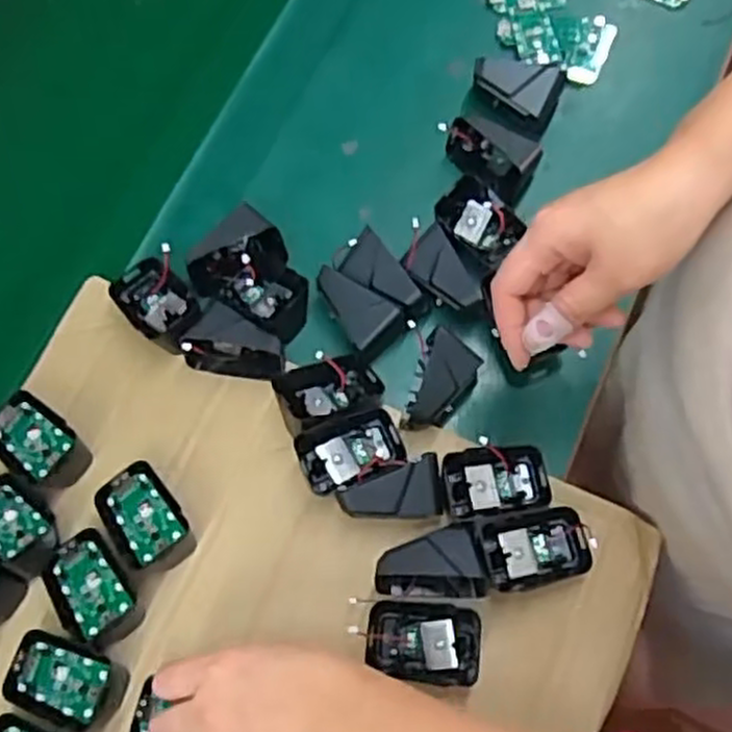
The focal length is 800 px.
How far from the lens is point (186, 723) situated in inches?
16.39

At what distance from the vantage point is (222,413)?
1.836 ft

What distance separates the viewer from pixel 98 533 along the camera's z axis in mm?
517

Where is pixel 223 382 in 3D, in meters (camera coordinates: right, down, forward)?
(-0.101, 0.012, 0.567)

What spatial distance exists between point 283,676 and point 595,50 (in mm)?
528

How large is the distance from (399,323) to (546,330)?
0.497 ft

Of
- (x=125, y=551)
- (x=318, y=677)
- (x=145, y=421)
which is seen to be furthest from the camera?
(x=145, y=421)

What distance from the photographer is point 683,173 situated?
0.36 m

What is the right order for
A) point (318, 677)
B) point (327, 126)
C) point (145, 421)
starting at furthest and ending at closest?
point (327, 126) → point (145, 421) → point (318, 677)

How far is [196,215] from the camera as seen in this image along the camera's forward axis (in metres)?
0.60

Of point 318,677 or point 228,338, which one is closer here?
point 318,677

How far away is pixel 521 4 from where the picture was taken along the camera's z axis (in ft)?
2.14

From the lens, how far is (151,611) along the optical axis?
51.7 centimetres

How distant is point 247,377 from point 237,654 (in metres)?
0.21

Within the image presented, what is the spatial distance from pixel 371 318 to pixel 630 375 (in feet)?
0.56

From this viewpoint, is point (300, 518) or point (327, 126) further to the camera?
point (327, 126)

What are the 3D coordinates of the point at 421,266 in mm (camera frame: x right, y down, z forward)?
(38, -69, 553)

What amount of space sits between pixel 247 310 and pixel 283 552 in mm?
164

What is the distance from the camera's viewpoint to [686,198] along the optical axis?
35.8 centimetres

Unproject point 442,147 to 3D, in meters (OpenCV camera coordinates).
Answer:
(0.060, -0.172, 0.626)

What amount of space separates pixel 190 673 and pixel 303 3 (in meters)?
0.53

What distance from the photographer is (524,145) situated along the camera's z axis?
22.99 inches

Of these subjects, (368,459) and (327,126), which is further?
(327,126)
